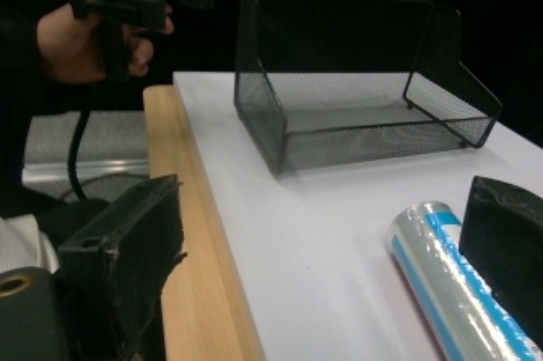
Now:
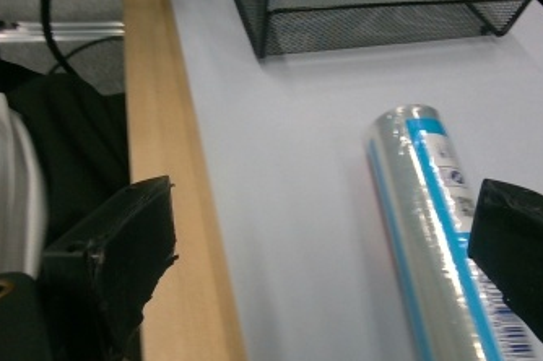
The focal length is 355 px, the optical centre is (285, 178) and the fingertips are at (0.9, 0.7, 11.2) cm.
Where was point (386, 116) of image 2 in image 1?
[403, 214]
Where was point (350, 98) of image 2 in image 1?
[361, 205]
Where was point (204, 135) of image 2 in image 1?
[232, 243]
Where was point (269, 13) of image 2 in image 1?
[287, 135]
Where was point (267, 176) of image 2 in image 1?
[298, 280]
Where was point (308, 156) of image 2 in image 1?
[334, 259]
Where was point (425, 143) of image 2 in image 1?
[447, 234]
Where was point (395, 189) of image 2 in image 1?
[428, 280]
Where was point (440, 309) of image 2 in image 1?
out of view
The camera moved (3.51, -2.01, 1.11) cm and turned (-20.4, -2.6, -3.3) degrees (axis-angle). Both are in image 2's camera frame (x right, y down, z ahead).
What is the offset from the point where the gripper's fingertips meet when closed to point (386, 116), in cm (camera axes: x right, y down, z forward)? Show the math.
Match in image 1: (403, 214)
Lens distortion: small
With the camera's turn undone = (403, 214) rotated by (20.4, 2.6, 3.3) degrees = (426, 93)
Parallax in x = 426 - 386 = 40 px
Pixels from centre = 426 - 285 = 141 px
Depth = (focal length · move right - pixels from centre · move ahead) / parallax = (355 · 3.51 - 141 · 1.11) / 40 = (1246.05 - 156.51) / 40 = 1089.54 / 40 = 27.2 cm
Right of the camera = (x - centre x) · depth / focal length = (386 - 285) · 27.2 / 355 = 7.7 cm
Down from the camera = (y - centre y) · depth / focal length = (116 - 178) · 27.2 / 355 = -4.8 cm
From the fingertips = (right, down, depth) - fingertips = (7.7, -4.8, 27.2) - (0.9, 0.7, 11.2) = (6.8, -5.5, 16.0) cm
Would the fingertips close on that exact spot? no
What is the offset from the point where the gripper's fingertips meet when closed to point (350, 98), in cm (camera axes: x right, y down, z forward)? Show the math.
Match in image 1: (361, 205)
Lens distortion: small
With the camera's turn undone = (361, 205) rotated by (20.4, 2.6, 3.3) degrees = (383, 81)
Parallax in x = 383 - 350 = 33 px
Pixels from centre = 383 - 285 = 98 px
Depth = (focal length · move right - pixels from centre · move ahead) / parallax = (355 · 3.51 - 98 · 1.11) / 33 = (1246.05 - 108.78) / 33 = 1137.27 / 33 = 34.5 cm
Right of the camera = (x - centre x) · depth / focal length = (350 - 285) · 34.5 / 355 = 6.3 cm
Down from the camera = (y - centre y) · depth / focal length = (98 - 178) · 34.5 / 355 = -7.8 cm
From the fingertips = (right, down, depth) - fingertips = (6.3, -7.8, 34.5) - (0.9, 0.7, 11.2) = (5.4, -8.5, 23.3) cm
Would the fingertips close on that exact spot? no
